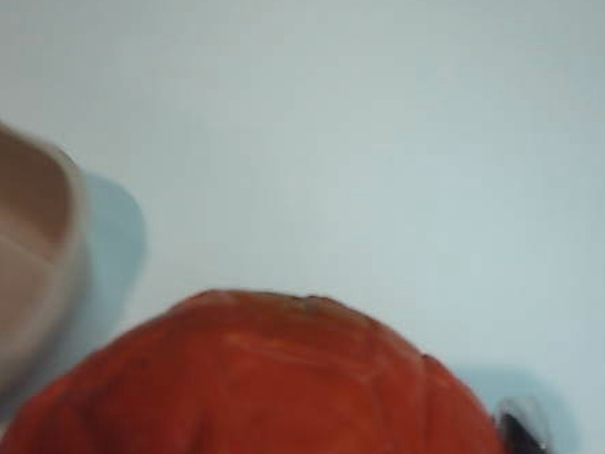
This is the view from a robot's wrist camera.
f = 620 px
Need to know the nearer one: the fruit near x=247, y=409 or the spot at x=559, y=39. the fruit near x=247, y=409
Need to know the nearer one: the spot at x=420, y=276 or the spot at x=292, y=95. the spot at x=420, y=276
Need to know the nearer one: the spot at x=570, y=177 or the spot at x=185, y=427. the spot at x=185, y=427
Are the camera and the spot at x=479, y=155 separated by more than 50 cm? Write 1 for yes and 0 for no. 0
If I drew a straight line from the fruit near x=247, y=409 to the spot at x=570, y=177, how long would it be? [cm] 23.3 cm
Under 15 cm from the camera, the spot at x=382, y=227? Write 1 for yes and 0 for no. 0
